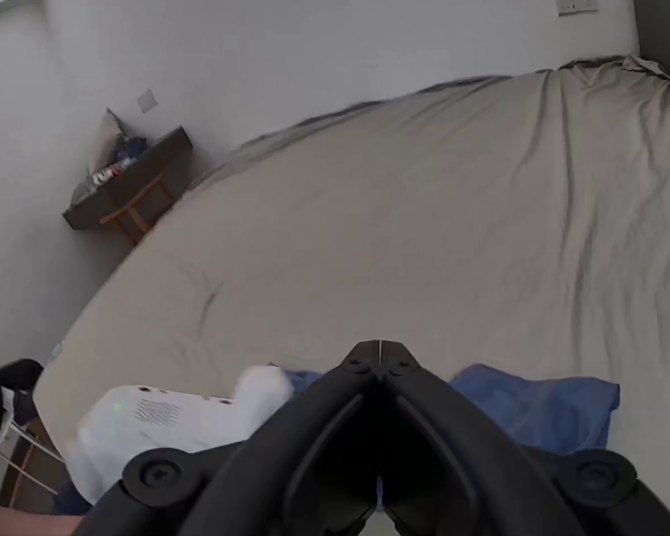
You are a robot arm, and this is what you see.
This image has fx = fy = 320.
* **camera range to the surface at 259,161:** 119.6 cm
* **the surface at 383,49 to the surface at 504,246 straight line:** 100.4 cm
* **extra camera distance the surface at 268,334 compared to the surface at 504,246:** 8.4 cm
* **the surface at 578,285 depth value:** 32.2 cm
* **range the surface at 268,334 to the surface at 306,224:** 28.3 cm
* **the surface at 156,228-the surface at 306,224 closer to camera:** the surface at 306,224
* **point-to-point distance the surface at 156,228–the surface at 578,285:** 133.8 cm
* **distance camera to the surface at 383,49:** 101.3 cm
